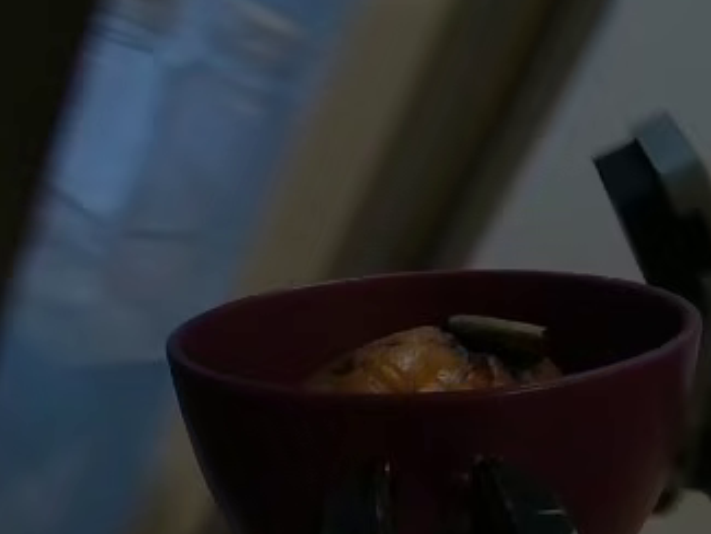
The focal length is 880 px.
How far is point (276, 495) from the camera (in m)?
0.127
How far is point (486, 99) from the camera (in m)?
0.321
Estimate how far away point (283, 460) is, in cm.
12.2
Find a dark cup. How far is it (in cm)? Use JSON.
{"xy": [593, 432], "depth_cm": 11.8}
